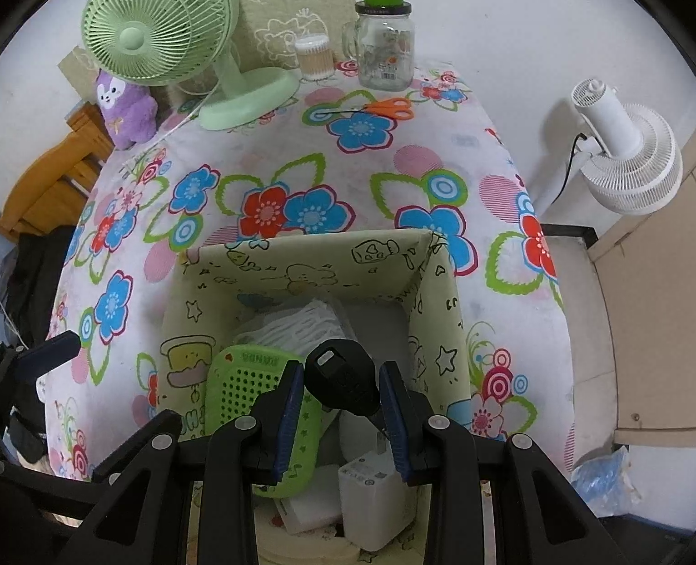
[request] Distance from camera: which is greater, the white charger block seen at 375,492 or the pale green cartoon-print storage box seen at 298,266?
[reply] The pale green cartoon-print storage box
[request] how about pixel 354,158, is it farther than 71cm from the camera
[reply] No
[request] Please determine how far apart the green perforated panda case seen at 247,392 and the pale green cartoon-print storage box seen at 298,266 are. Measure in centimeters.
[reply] 7.6cm
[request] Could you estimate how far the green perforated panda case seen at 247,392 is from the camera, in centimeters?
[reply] 13.9cm
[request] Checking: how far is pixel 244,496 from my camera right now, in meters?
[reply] 0.050m
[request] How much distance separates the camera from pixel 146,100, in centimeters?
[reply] 32.8cm
